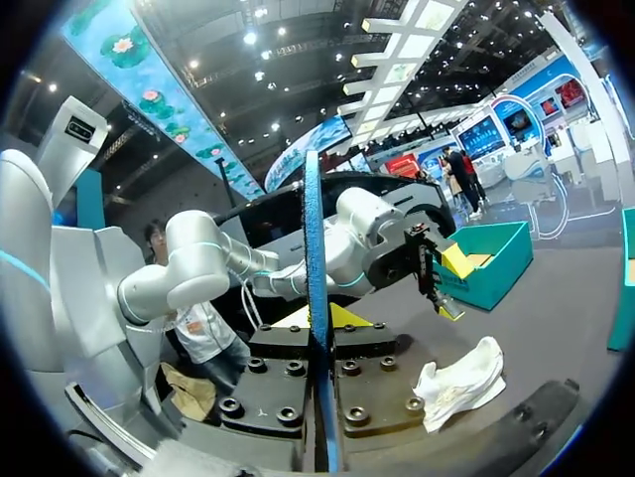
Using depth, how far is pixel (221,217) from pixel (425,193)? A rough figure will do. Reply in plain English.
Straight line: 297 centimeters.

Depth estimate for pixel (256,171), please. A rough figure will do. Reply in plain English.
The camera is 704 centimeters from pixel (256,171).

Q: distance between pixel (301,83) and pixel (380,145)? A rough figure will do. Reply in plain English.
Estimated: 388 centimeters.

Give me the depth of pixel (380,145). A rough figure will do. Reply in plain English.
Close to 757 centimeters.

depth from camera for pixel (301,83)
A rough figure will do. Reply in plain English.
Close to 525 centimeters.

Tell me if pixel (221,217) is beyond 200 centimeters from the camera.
yes

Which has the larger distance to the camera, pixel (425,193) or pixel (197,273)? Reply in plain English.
I'd go with pixel (425,193).

